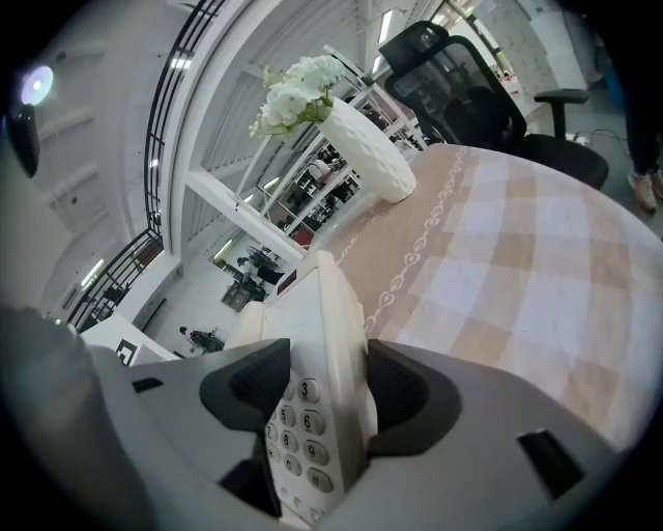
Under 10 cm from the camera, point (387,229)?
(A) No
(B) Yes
A
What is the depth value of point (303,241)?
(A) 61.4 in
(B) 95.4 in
B
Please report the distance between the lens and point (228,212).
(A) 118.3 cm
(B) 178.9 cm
B
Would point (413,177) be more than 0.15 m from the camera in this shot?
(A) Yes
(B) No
A
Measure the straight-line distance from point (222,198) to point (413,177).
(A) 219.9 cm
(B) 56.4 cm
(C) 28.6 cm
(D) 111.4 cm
A
